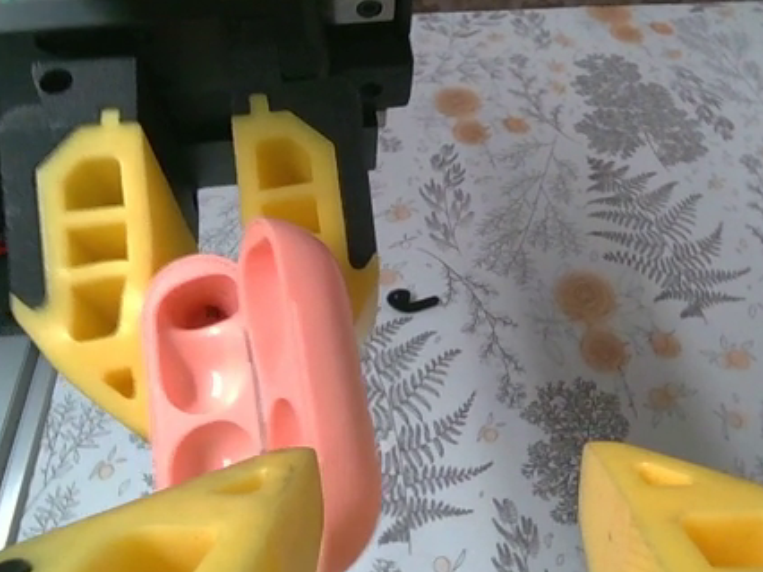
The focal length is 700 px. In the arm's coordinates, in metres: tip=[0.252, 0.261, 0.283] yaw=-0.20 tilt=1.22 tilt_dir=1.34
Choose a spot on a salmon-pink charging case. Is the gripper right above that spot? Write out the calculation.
Salmon-pink charging case: pixel (249, 338)
Where the gripper would land: below the picture
Offset right in the picture ~ -0.035 m
Offset up in the picture ~ 0.034 m
Picture right, in the arm's axes = (cos(yaw), sin(yaw)) = (cos(-0.20), sin(-0.20)) = (0.980, -0.199)
Picture up, in the arm's axes = (-sin(yaw), cos(yaw)) = (0.199, 0.980)
Move = offset right * picture right + offset up * picture up = -0.035 * (0.980, -0.199) + 0.034 * (0.199, 0.980) = (-0.028, 0.040) m
New position = tip + move = (0.252, 0.261) + (-0.028, 0.040) = (0.224, 0.301) m
Length of the move = sqrt((-0.028)**2 + 0.040**2) = 0.049 m
Lined up (within 0.02 m)? 0.049 >= 0.02, so no
